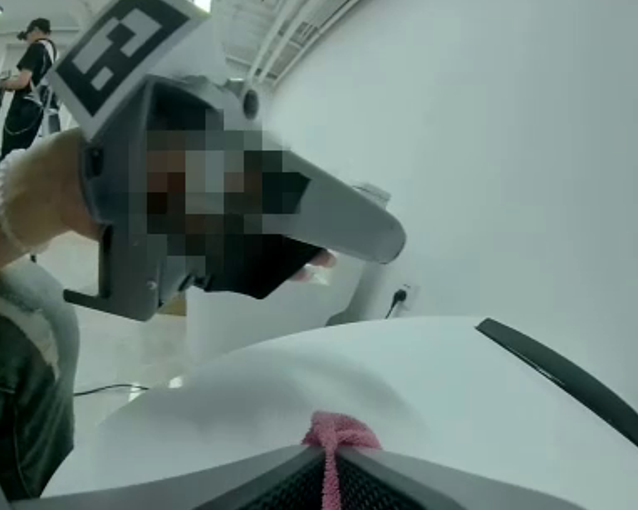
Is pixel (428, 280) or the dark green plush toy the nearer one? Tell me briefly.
The camera can't see the dark green plush toy from here.
